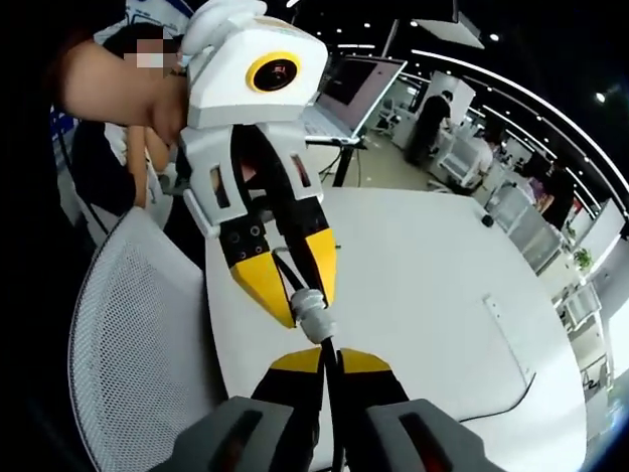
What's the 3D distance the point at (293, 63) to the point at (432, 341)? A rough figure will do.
16 inches

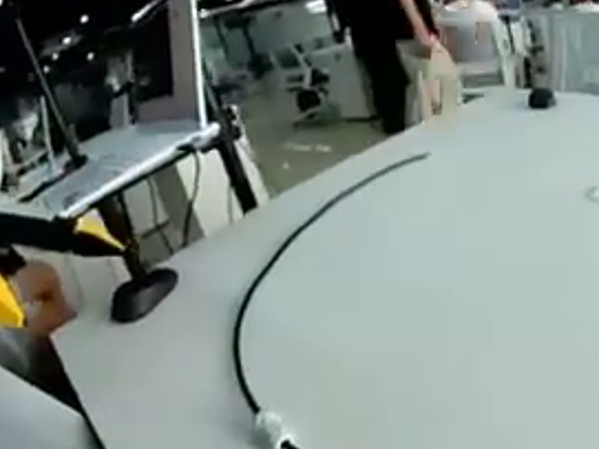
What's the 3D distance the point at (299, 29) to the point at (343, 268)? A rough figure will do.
218 inches

